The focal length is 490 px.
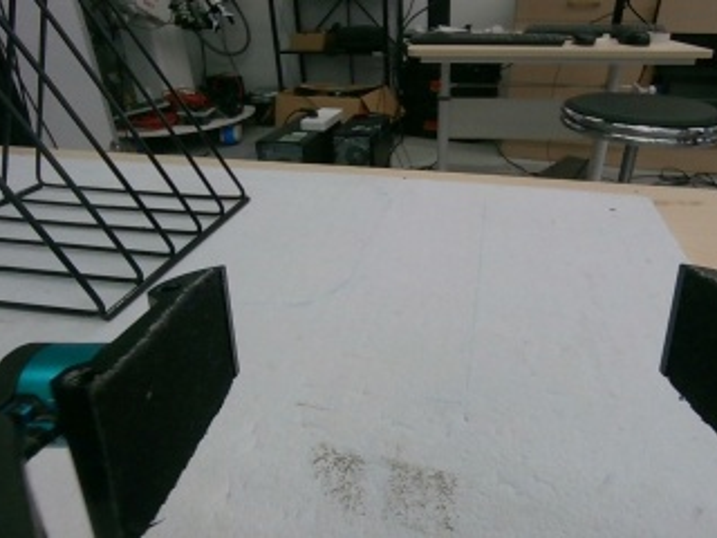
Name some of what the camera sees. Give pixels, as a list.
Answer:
- wire rack (66,211)

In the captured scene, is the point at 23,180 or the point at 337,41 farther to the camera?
the point at 337,41

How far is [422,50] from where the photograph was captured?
1298 millimetres

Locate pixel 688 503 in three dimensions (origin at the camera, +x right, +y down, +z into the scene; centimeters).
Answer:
(10.6, 7.6, 14.8)

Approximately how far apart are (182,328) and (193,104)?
304.5 centimetres

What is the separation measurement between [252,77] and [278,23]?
1.321 feet

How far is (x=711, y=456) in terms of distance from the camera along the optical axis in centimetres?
16.2

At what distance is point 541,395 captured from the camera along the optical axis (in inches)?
7.59

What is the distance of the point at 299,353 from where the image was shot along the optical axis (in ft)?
0.744

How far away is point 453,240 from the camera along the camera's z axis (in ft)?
1.034

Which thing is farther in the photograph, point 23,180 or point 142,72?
point 142,72

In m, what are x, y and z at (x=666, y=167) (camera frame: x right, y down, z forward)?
(1.504, -0.498, 2.255)

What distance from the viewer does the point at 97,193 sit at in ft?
1.356

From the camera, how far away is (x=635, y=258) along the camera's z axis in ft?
0.938

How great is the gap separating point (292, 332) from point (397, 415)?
7.3 cm

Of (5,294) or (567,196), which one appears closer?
(5,294)

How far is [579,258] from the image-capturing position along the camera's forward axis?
28.9 centimetres

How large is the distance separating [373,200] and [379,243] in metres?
0.073
